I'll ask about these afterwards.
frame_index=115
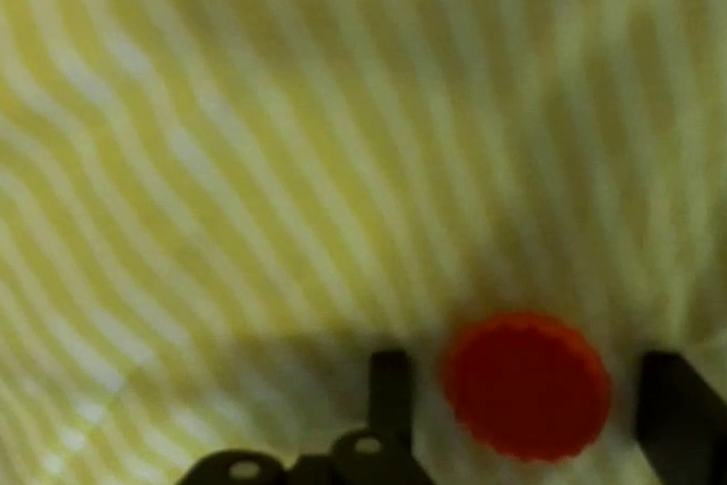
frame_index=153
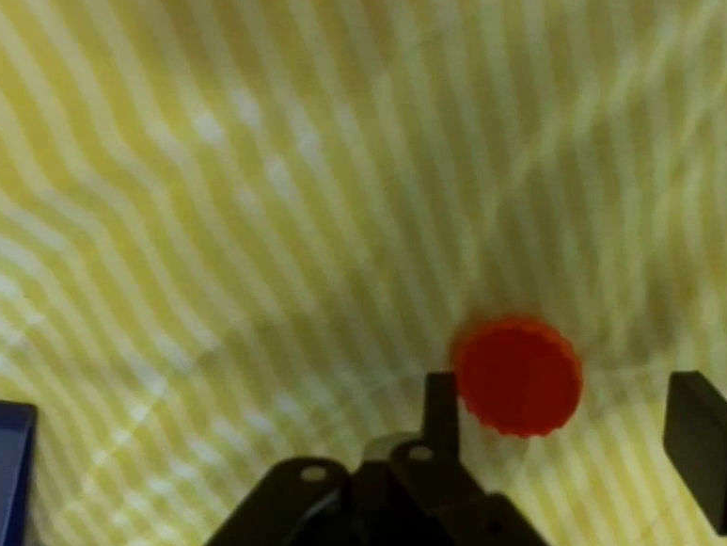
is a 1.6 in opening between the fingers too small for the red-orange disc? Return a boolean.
False
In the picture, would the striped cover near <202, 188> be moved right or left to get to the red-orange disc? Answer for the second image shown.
Right
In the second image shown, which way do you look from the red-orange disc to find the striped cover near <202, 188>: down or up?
Up
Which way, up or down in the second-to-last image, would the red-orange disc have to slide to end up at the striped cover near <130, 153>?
Up
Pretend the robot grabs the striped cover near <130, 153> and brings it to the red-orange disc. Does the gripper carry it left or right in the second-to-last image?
Right
